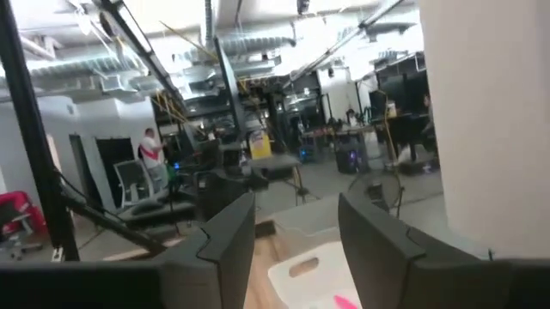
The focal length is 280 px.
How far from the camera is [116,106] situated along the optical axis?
4.88m

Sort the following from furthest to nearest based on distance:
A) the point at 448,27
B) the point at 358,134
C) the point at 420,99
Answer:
1. the point at 358,134
2. the point at 420,99
3. the point at 448,27

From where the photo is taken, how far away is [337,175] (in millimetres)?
5337

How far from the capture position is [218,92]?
508.5cm

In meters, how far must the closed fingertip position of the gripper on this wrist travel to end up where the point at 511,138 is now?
0.17

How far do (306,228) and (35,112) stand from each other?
70.8 centimetres

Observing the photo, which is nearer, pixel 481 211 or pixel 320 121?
pixel 481 211

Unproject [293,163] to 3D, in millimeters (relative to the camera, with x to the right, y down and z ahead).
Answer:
(83, 29, 1099)

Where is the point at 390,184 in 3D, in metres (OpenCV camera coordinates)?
(1.203, 0.285, 2.821)

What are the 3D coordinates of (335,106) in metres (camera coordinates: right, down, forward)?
(1.196, -0.948, 5.262)

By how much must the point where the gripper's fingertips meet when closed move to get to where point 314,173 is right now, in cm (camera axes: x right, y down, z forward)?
(82.3, 32.8, 534.2)

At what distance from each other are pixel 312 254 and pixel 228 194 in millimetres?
218

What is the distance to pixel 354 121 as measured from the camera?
5.24 metres

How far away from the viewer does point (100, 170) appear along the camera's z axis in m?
4.82

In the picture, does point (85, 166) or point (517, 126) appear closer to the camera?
point (517, 126)

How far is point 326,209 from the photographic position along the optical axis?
0.74 m

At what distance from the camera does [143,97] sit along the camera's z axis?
4.95 meters

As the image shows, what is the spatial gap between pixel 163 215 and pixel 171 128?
4230 mm

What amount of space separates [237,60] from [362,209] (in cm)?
510.7

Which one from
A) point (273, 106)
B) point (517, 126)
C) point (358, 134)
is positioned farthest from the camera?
point (358, 134)

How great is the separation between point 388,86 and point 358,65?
2.029ft

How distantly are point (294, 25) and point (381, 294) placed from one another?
4830mm

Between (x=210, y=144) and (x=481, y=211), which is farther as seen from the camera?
(x=210, y=144)

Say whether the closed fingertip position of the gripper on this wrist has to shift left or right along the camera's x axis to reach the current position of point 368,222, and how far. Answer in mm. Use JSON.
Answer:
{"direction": "right", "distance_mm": 17}

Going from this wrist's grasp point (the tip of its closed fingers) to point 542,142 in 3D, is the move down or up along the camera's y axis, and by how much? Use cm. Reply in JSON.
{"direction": "up", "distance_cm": 2.7}

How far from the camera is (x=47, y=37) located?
3.36m

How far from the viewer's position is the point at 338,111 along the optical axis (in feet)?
17.30
